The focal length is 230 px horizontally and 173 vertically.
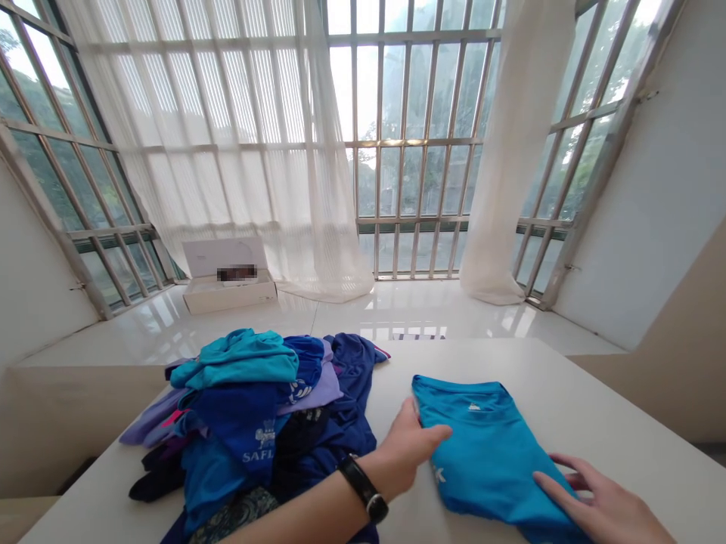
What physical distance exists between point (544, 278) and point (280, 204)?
118.5 cm

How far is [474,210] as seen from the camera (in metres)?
1.081

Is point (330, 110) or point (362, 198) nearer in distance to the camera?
point (330, 110)

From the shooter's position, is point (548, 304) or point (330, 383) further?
point (548, 304)

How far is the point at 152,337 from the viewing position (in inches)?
46.02

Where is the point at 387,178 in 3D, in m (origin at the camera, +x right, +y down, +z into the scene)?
(0.111, -0.578, 1.094)

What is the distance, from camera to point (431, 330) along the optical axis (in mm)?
1516

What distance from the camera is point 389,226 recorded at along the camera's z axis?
1.180 metres

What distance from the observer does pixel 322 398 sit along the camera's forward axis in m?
0.407

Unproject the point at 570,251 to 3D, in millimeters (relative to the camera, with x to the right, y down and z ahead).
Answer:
(709, -94, 859)

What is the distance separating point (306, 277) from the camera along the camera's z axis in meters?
1.166

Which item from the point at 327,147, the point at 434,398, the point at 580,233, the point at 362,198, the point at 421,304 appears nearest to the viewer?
the point at 434,398

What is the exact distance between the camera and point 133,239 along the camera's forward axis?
41.25 inches

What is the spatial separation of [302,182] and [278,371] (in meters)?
0.950

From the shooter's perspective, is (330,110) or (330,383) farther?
(330,110)

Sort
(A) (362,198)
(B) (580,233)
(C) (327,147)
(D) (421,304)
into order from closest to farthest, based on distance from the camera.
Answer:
(B) (580,233) < (C) (327,147) < (A) (362,198) < (D) (421,304)

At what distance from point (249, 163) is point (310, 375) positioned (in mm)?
1101

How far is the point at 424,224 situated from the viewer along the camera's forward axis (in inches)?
46.74

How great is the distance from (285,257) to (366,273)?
0.421 meters

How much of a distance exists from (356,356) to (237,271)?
88.2cm

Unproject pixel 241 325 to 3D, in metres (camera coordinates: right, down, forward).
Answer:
(-0.828, 0.477, 1.536)

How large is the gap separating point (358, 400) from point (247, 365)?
0.227 m

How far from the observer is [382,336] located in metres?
1.550
